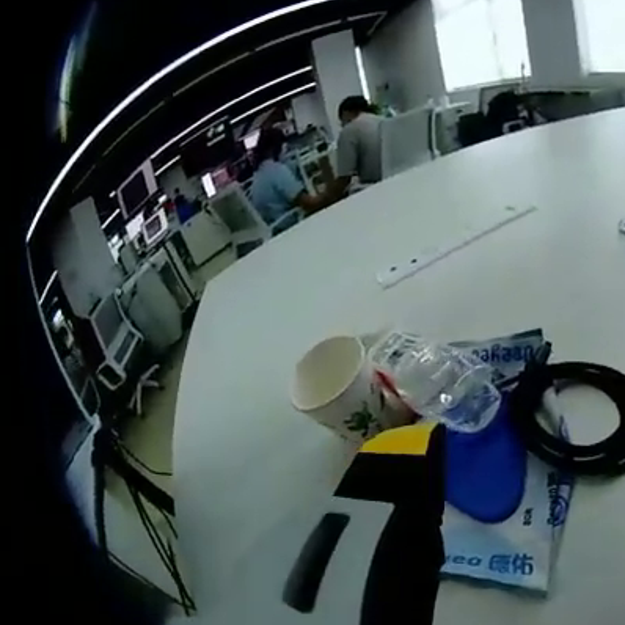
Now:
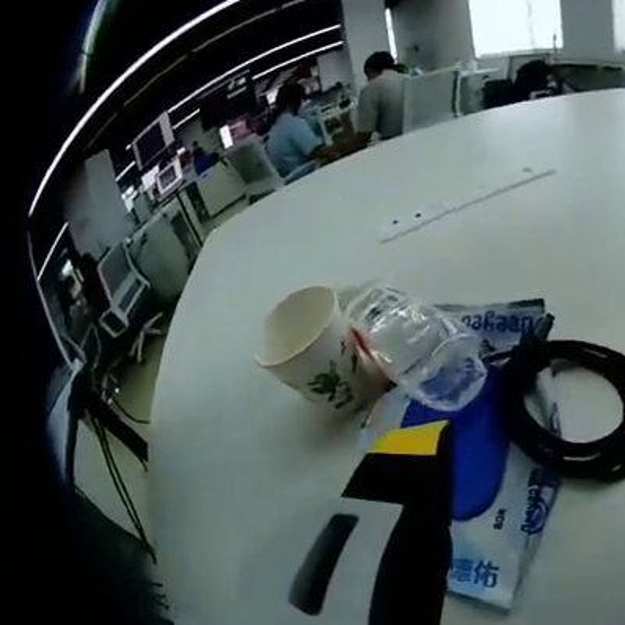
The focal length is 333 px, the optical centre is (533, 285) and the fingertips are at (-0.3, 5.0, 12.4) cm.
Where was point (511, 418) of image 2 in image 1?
[525, 432]
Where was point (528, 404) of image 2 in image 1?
[538, 419]
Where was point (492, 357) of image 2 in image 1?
[503, 383]
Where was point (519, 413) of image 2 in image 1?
[532, 427]
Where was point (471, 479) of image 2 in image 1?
[498, 485]
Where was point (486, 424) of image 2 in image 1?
[505, 439]
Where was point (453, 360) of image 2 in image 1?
[472, 389]
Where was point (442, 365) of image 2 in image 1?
[463, 394]
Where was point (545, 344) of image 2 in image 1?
[546, 367]
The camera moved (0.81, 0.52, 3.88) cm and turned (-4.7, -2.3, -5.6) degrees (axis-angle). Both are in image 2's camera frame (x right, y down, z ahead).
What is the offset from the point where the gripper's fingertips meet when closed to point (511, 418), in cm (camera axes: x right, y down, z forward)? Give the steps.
Same point in image 1: (525, 432)
Lens distortion: too large to triangulate
Depth by eye: about 18.8 cm
Right of the camera: about -1.3 cm
Down from the camera: about 7.9 cm
Offset = (right, down, depth) - fingertips = (-1.3, 7.9, 18.8) - (-0.3, 5.0, 12.4) = (-1.0, 2.9, 6.4) cm
Between the fingers? no
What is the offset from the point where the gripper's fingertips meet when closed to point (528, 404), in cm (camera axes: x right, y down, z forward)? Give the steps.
Same point in image 1: (538, 419)
Lens distortion: too large to triangulate
Depth by eye: about 21.1 cm
Right of the camera: about -0.3 cm
Down from the camera: about 7.9 cm
Offset = (right, down, depth) - fingertips = (-0.3, 7.9, 21.1) - (-0.3, 5.0, 12.4) = (0.0, 2.9, 8.7) cm
Between the fingers? no
